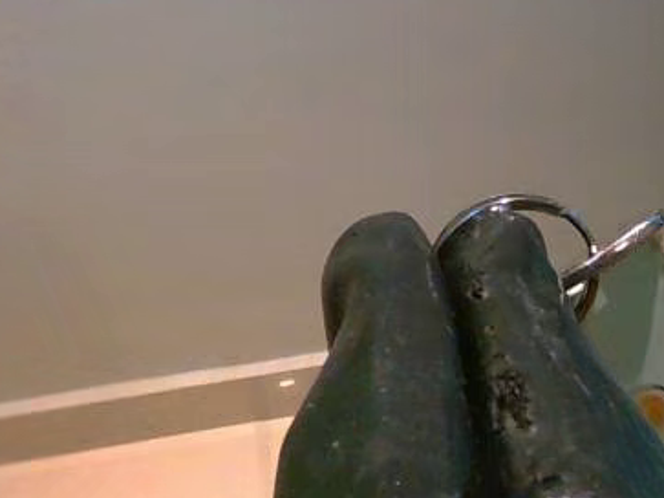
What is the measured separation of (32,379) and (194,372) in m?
0.189

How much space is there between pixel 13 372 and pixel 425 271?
923 millimetres

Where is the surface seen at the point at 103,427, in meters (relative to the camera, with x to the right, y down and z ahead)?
(-0.282, 0.221, 0.956)

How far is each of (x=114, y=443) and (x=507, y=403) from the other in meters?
0.985

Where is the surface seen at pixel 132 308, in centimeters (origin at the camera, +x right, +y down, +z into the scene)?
(-22.4, 6.6, 86.2)

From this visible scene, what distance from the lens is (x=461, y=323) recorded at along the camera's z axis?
0.075m

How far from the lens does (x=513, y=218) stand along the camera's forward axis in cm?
9.1

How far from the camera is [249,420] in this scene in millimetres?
973

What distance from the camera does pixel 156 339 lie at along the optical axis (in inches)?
35.22

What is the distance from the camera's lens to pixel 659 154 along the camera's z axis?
0.819 metres

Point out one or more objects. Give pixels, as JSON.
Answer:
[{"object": "keys", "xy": [588, 279]}]

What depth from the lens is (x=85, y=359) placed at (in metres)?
0.905

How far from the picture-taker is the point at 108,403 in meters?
0.933

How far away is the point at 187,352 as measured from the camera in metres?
0.912
